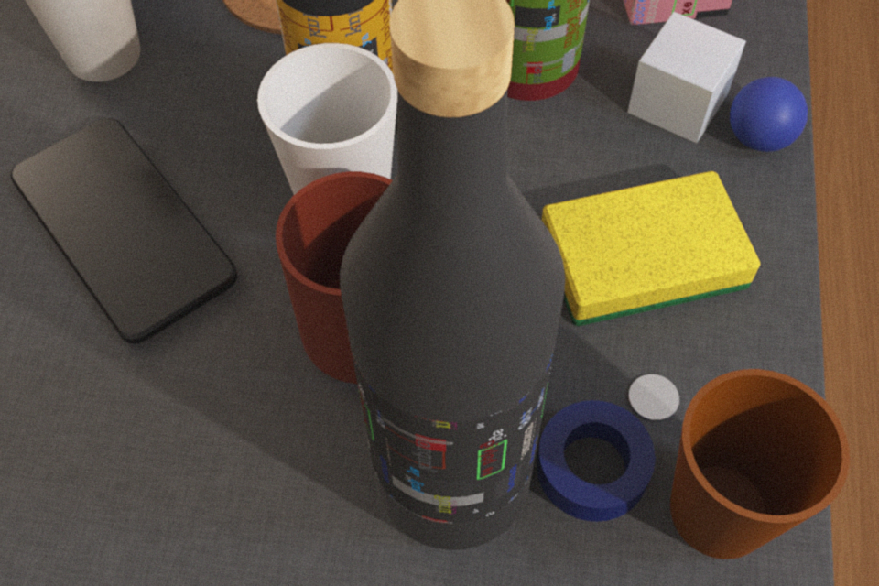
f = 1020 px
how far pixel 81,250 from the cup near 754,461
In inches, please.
14.7 inches

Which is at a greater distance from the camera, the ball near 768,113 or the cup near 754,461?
the ball

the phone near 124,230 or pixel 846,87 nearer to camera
the phone near 124,230

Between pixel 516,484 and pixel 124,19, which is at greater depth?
pixel 124,19

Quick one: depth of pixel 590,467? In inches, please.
19.9 inches

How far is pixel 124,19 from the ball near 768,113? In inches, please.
15.0 inches

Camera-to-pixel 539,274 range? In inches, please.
12.7 inches

